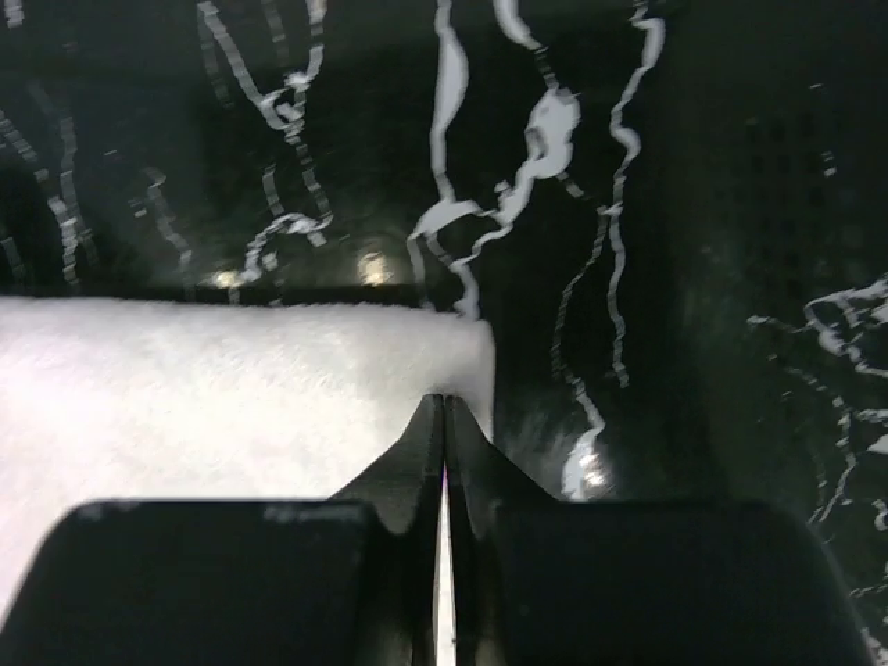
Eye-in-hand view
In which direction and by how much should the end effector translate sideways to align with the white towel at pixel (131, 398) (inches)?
Left by 4.2in
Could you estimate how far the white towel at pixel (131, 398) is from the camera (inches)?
7.3in
